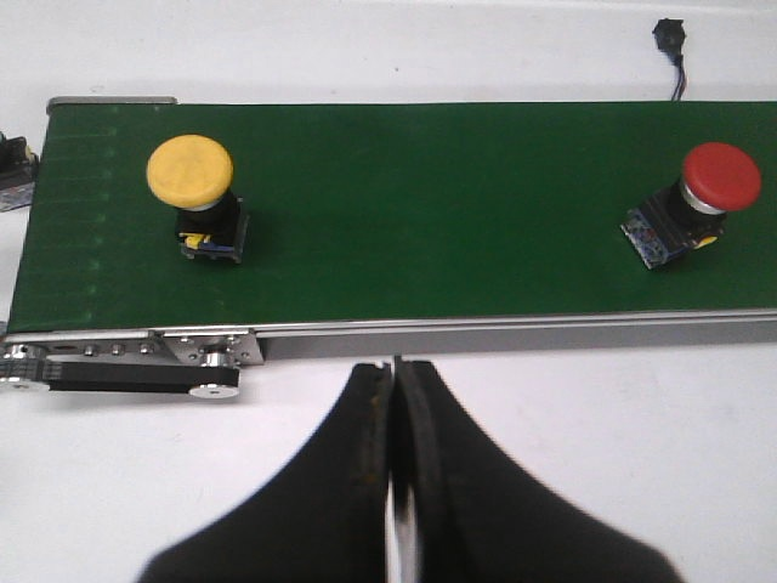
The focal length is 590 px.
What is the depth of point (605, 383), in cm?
39.7
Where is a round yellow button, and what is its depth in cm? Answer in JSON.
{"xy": [190, 169], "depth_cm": 27.6}
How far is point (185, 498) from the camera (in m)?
0.350
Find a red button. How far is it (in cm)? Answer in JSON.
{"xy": [721, 175], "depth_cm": 29.3}
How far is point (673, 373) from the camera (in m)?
0.403
